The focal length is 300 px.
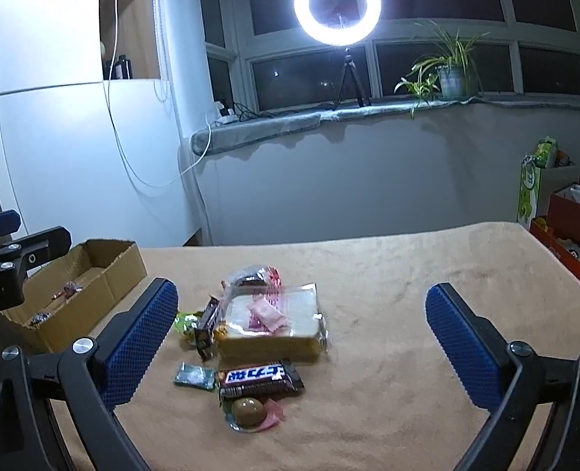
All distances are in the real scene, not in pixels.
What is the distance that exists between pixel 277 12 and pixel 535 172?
1.449 metres

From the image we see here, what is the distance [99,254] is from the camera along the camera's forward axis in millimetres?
512

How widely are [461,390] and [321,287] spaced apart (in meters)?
0.229

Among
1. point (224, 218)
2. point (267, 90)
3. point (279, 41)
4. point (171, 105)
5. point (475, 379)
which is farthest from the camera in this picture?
point (267, 90)

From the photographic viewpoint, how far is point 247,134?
86.5 cm

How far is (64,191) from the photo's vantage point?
1.554ft

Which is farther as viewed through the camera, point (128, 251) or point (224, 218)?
point (224, 218)

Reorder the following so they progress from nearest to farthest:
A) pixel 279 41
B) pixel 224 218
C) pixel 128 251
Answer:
pixel 128 251 < pixel 224 218 < pixel 279 41

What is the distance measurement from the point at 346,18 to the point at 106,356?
0.980m

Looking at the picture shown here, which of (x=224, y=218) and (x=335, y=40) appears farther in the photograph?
(x=224, y=218)

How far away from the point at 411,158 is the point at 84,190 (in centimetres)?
85.5

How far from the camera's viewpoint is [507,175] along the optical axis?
769 millimetres

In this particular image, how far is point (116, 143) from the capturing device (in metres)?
0.622

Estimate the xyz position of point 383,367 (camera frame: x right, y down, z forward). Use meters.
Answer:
(0.087, 0.127, 0.255)

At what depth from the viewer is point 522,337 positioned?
0.740 ft

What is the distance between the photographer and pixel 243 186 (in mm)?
937

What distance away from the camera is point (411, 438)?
18.0cm

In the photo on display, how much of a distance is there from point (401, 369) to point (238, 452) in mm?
161

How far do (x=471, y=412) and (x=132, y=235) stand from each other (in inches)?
29.99

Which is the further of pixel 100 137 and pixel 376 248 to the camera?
pixel 100 137

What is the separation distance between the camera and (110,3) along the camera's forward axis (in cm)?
67.4

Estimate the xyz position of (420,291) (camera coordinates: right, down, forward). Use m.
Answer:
(0.161, 0.073, 0.346)

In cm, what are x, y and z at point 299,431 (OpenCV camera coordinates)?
(0.6, 16.3, 20.9)
